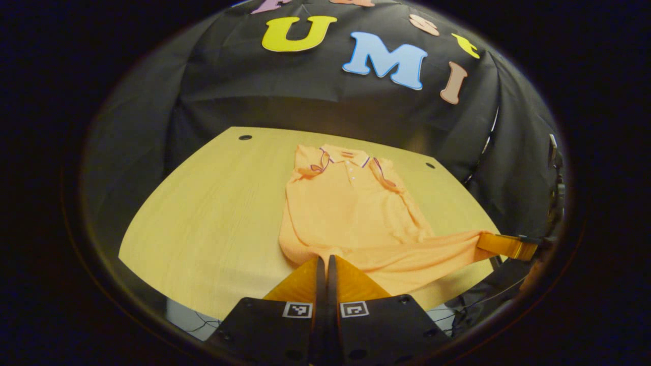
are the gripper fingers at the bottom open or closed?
The gripper looks closed, or very nearly so.
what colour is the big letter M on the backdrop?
Light blue
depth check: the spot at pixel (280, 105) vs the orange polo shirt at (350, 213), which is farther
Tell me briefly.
I think the spot at pixel (280, 105).
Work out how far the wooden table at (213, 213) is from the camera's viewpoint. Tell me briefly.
27.5 cm.
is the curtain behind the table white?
No, it's black.
